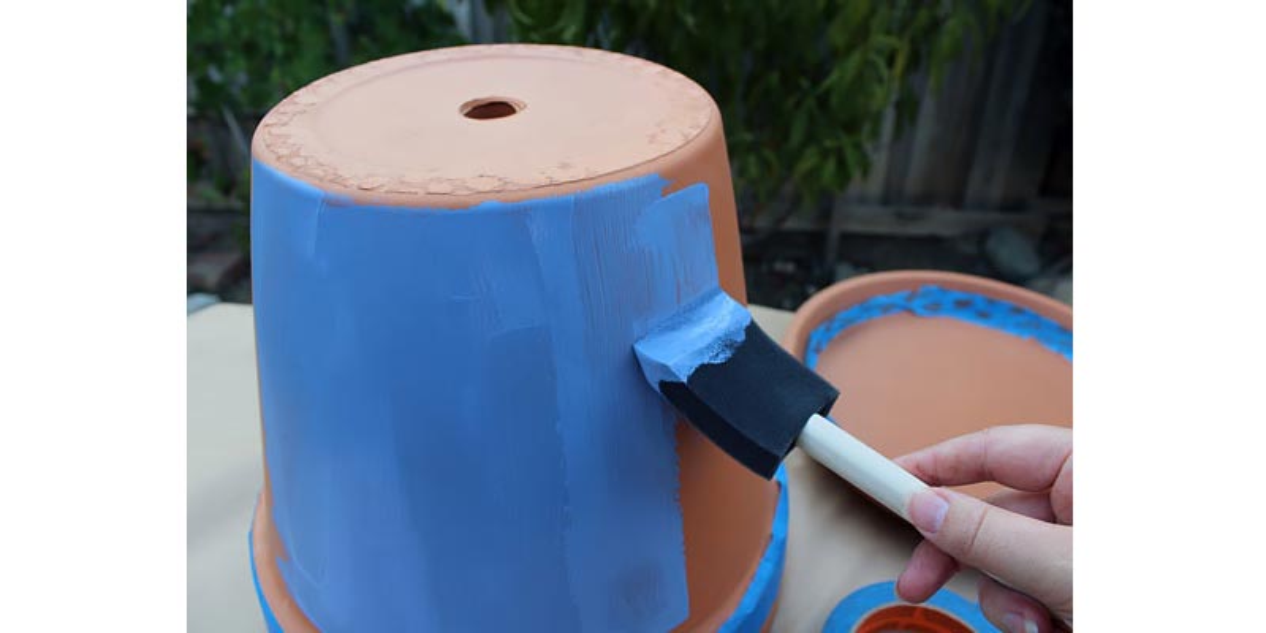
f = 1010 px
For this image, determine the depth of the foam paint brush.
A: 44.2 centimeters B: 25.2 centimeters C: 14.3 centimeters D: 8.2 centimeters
A
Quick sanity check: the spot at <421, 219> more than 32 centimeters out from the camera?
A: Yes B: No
A
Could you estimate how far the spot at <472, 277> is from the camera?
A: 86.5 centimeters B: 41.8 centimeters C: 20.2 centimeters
B
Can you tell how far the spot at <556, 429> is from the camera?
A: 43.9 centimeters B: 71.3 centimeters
A
